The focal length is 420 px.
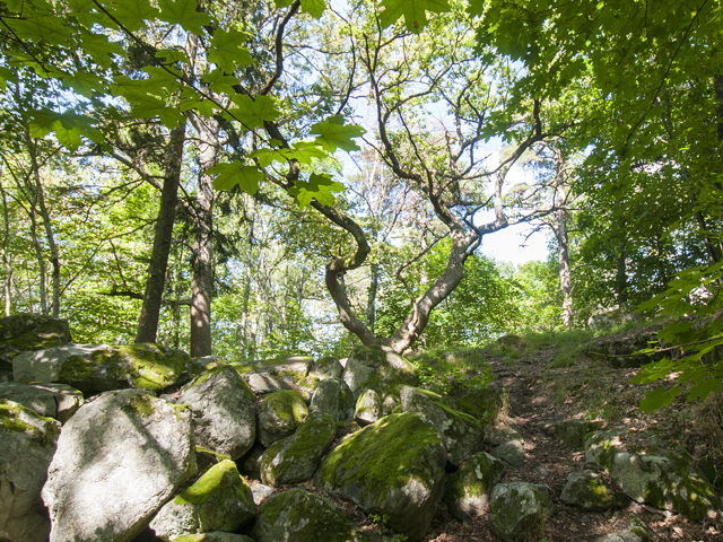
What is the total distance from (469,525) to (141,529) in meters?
2.83

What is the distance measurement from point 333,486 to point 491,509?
1.54 metres

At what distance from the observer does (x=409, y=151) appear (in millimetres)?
9290

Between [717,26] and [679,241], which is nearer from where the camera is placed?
[717,26]

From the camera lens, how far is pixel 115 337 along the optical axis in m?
14.2

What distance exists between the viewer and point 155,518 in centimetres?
374

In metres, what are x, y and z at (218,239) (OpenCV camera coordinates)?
(-2.86, -0.64, 9.04)

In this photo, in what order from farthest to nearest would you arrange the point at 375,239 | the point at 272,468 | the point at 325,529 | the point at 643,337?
the point at 375,239, the point at 643,337, the point at 272,468, the point at 325,529

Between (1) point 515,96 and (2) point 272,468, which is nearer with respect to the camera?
(1) point 515,96

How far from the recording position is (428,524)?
12.6 ft

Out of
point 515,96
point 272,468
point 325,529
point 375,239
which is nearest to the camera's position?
point 515,96

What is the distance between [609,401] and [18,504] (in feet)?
20.3

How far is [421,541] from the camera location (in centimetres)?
374

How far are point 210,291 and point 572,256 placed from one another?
12746mm

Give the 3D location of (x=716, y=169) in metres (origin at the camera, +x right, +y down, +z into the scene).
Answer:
(3.58, -1.02, 3.80)

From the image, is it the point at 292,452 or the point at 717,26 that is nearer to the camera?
the point at 717,26

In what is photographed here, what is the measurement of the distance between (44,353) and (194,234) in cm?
400

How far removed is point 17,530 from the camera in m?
3.60

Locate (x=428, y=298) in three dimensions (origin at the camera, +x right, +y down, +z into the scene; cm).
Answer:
(147, 58, 869)

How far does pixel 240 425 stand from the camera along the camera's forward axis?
495 centimetres

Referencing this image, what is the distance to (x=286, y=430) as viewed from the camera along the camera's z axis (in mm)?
5060

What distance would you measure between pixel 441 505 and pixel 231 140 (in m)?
6.02

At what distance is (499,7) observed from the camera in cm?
257
